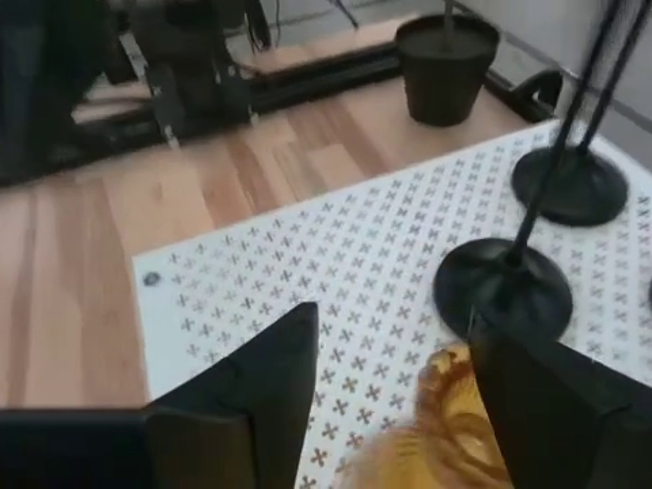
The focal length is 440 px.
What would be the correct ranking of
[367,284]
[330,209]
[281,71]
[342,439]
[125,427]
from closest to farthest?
[125,427] < [342,439] < [367,284] < [330,209] < [281,71]

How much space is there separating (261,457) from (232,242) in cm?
20.9

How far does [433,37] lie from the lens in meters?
0.520

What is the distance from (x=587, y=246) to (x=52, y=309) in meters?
0.444

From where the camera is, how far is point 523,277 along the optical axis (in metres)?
0.202

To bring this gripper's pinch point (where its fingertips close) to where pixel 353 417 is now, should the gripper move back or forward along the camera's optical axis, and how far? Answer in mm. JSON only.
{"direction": "forward", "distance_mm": 83}

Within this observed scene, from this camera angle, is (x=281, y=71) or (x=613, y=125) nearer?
(x=281, y=71)

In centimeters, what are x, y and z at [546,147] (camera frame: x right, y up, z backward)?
(14.5, 6.4, -28.2)

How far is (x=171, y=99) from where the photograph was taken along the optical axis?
58.5cm

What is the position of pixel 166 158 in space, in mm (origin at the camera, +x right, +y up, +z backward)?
(-196, 107, -562)

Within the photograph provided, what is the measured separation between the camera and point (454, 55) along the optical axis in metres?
0.479

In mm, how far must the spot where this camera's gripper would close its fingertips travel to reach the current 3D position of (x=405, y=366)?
105

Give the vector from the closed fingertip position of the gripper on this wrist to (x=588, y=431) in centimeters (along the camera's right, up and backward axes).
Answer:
(1.7, -0.6, 5.1)

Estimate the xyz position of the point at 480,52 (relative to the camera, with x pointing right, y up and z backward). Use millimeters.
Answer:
(172, 214, -481)

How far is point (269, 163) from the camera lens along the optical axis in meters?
0.535

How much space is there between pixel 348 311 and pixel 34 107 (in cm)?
16.4

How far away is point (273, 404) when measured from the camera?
0.068 m

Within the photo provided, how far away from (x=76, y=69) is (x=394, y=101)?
458 mm

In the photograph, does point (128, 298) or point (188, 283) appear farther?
point (128, 298)

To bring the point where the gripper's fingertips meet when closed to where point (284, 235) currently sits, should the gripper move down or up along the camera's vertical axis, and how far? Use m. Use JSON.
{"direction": "up", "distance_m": 0.025}

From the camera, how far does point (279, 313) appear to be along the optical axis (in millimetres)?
230

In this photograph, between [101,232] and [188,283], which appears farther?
[101,232]

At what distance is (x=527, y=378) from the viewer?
0.073m

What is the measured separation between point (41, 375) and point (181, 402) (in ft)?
1.285

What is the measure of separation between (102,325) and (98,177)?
0.224 meters

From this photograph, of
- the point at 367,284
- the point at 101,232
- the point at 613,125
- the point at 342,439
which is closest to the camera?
the point at 342,439

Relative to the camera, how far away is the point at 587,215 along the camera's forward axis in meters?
0.244
